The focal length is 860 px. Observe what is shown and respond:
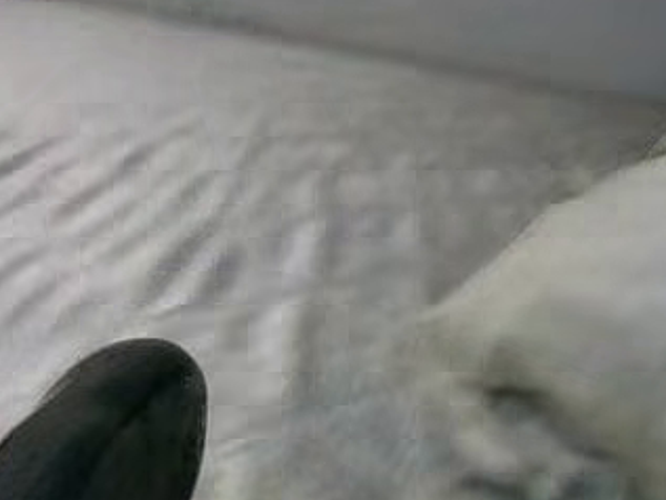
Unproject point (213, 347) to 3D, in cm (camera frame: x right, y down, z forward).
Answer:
(-5.5, 4.6, 40.3)

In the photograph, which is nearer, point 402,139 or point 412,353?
point 412,353

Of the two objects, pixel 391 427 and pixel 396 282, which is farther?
pixel 396 282

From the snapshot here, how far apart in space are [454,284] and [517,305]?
0.706 feet

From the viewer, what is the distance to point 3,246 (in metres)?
0.482

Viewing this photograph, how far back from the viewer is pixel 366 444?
342mm

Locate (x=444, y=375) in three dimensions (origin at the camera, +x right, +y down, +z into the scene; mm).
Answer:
(46, 51, 344)

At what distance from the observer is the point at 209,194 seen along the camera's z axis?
62.0cm

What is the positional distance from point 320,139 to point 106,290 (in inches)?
16.59

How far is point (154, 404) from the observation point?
87 millimetres

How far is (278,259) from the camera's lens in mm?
527

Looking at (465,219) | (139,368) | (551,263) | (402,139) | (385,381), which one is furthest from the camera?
(402,139)

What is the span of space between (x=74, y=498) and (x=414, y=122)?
36.94 inches

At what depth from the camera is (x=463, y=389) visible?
33.8 cm

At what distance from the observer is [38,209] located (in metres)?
0.542

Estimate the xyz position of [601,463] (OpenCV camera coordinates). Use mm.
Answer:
(101, 80, 309)

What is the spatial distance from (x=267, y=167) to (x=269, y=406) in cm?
38.1

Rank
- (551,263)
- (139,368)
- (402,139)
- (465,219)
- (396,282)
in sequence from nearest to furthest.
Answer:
(139,368) → (551,263) → (396,282) → (465,219) → (402,139)

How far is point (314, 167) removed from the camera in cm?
73.4

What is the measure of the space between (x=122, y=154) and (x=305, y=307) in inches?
10.86

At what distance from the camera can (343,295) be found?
0.490 meters

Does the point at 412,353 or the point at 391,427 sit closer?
the point at 391,427

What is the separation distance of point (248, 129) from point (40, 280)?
0.400 m
